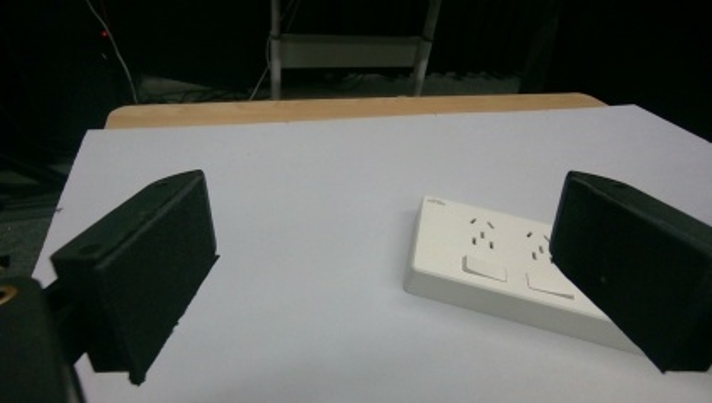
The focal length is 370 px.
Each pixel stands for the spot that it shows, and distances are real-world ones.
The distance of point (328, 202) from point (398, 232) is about 7.0 cm.
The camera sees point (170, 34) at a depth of 183.0 cm.
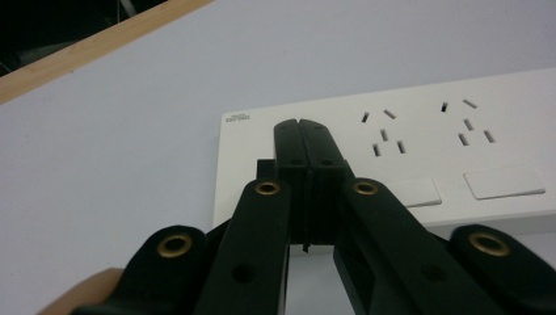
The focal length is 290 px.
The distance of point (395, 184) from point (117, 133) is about 20.8 cm.
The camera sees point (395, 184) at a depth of 14.2 cm.
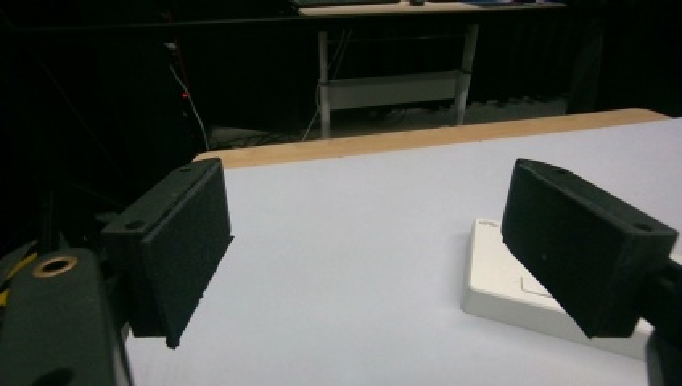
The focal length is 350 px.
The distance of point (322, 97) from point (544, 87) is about 192.3 cm.
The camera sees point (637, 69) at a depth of 131.6 cm.
